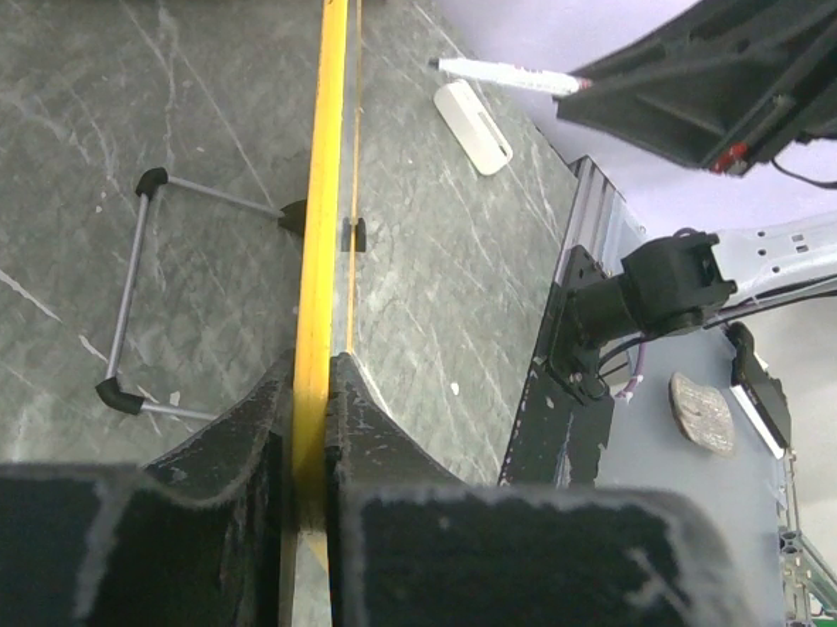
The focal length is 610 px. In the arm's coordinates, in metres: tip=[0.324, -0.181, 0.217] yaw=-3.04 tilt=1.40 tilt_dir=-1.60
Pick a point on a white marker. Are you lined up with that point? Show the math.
White marker: at (500, 74)
Where the gripper would land, going straight down: (74, 479)
Error right in the image ≈ 0.112 m
Error up in the image ≈ 0.180 m
Image right, in the arm's axes = (cos(yaw), sin(yaw)) = (cos(-3.04), sin(-3.04)) = (-0.995, -0.101)
Image up, in the arm's axes = (-sin(yaw), cos(yaw)) = (0.101, -0.995)
Move = error right · image right + error up · image up = 0.112 · (-0.995, -0.101) + 0.180 · (0.101, -0.995) = (-0.093, -0.190) m
Goal = tip + move = (0.324, -0.181) + (-0.093, -0.190) = (0.231, -0.371) m
Length of the move = √((-0.093)² + (-0.190)²) = 0.212 m
Lined up (within 0.02 m)? 0.212 ≥ 0.02, so no
